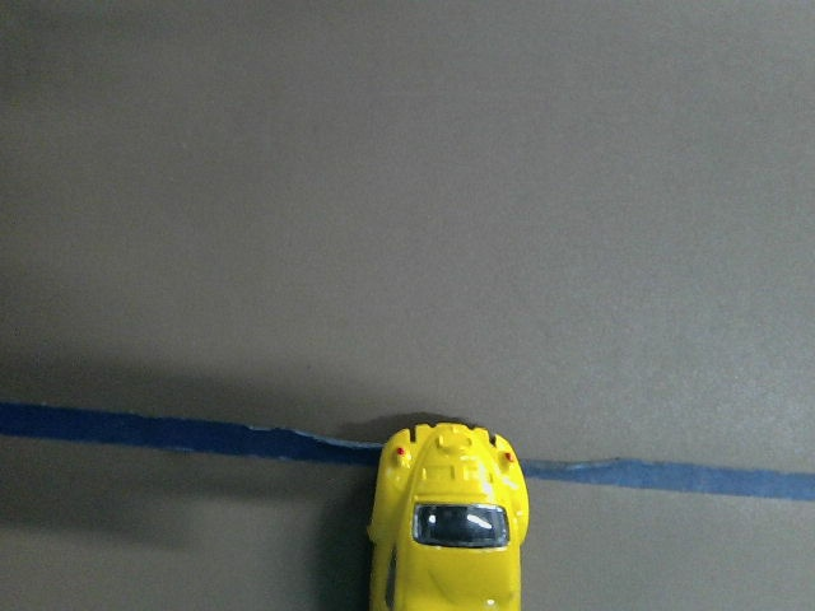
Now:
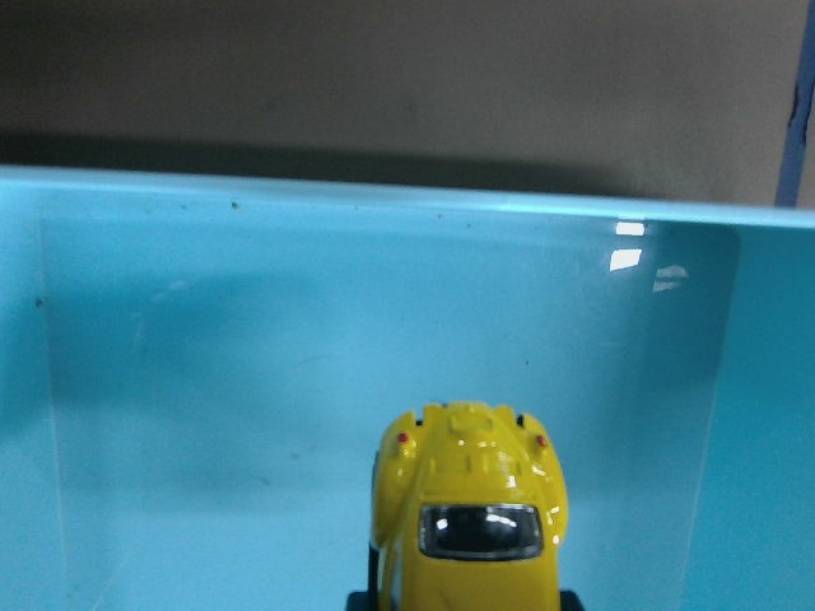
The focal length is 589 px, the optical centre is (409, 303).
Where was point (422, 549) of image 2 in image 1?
moved
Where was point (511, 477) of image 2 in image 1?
moved
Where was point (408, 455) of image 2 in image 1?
moved
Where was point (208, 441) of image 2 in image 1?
out of view
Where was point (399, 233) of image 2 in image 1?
out of view
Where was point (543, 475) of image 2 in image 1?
moved
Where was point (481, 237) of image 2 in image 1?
out of view
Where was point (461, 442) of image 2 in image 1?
moved
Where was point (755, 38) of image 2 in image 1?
out of view
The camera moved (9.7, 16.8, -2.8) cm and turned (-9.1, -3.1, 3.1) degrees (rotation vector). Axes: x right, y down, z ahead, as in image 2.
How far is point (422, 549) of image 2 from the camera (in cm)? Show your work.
In image 1: it moved, so can't triangulate
Depth by eye ≈ 11.7 cm
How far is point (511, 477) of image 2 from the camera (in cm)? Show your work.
In image 1: it moved, so can't triangulate
Depth by eye ≈ 12.5 cm
